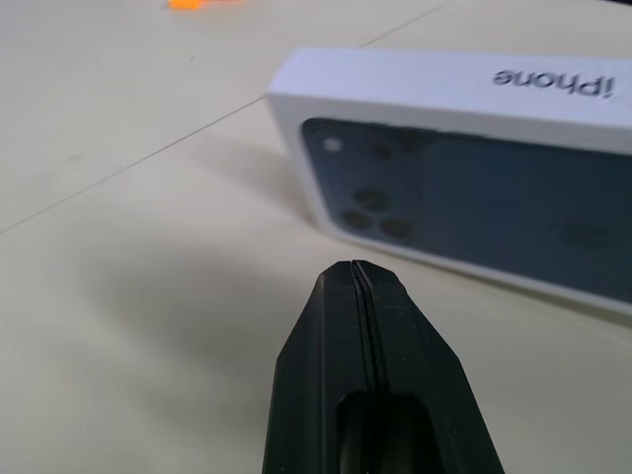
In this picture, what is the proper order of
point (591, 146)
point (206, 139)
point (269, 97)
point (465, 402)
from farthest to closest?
point (206, 139) → point (269, 97) → point (591, 146) → point (465, 402)

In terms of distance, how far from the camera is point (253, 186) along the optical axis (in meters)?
0.213

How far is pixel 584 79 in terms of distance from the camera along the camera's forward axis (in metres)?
0.102

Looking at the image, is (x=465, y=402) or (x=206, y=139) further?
(x=206, y=139)

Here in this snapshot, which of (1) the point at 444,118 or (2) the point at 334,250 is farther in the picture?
(2) the point at 334,250

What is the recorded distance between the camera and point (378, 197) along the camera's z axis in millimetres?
146

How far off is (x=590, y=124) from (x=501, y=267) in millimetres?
64

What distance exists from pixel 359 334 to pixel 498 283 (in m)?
0.119

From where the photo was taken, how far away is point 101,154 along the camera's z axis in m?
0.236

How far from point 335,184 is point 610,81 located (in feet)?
0.290

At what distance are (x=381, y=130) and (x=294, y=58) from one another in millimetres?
44

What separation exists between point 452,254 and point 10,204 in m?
0.229

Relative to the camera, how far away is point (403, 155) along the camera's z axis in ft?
0.408

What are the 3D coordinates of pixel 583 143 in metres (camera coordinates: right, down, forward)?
(0.068, -0.024, 0.098)

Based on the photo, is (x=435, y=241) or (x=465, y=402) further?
(x=435, y=241)

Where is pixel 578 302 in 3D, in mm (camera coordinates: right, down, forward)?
(106, 26, 155)

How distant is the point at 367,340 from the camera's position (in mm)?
64

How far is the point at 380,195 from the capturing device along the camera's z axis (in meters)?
0.144

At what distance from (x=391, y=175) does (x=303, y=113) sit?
1.43 inches

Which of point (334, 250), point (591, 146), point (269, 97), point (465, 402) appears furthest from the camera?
point (334, 250)

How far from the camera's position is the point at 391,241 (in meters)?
0.164

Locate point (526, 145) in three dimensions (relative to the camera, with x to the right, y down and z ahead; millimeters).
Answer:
(57, -25, 104)

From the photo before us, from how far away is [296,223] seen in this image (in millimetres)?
193
